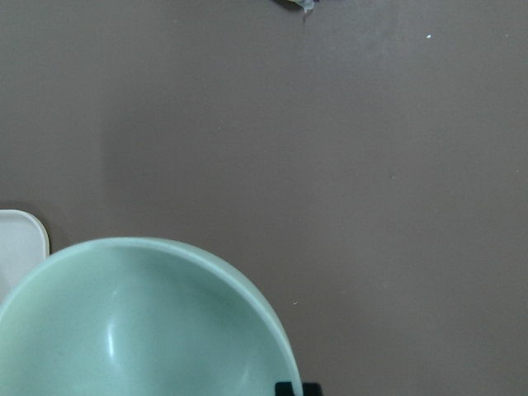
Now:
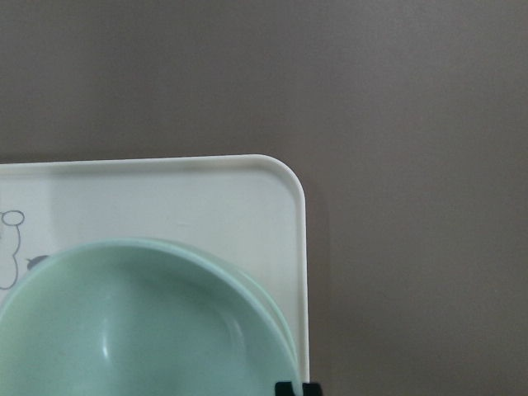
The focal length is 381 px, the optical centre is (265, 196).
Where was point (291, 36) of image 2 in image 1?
[46, 124]
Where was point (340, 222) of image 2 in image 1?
hidden
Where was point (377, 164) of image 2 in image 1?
[102, 217]
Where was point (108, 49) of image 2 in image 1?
out of view
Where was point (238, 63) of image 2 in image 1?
[12, 142]
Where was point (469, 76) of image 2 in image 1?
[162, 156]
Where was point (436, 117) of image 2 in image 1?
[140, 185]
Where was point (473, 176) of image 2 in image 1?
[165, 228]
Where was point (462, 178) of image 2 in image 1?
[157, 229]
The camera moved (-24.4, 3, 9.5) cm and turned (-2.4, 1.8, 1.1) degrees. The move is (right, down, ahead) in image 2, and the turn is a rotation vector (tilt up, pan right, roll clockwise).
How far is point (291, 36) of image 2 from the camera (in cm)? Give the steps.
Same point in image 1: (46, 124)
Lens distortion: small
With the camera's turn undone = (46, 124) rotated by (2.4, -1.8, -1.1) degrees = (26, 110)
Shift in x = 26 - 291 = -265 px
Pixels from centre = 26 - 265 = -239 px
Depth = (focal length * move right - pixels from centre * move ahead) / shift = (381 * (-24.4) - (-239) * 9.5) / (-265) = (-9296.4 - (-2270.5)) / (-265) = -7025.9 / (-265) = 26.5 cm
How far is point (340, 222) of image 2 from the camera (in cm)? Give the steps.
Same point in image 1: hidden, so can't triangulate
Depth ~ 26.8 cm
